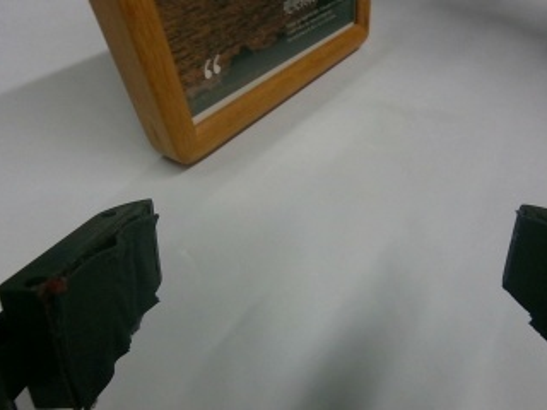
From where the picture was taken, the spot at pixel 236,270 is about 5.7 inches away.
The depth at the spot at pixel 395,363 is 5.1 inches.
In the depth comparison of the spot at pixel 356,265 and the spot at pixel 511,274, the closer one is the spot at pixel 511,274.
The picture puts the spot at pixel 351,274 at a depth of 5.9 inches.
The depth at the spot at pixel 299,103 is 8.4 inches.
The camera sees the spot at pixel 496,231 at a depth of 6.7 inches.
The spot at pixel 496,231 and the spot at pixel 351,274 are 3.1 inches apart.
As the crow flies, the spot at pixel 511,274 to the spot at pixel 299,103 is 6.1 inches.
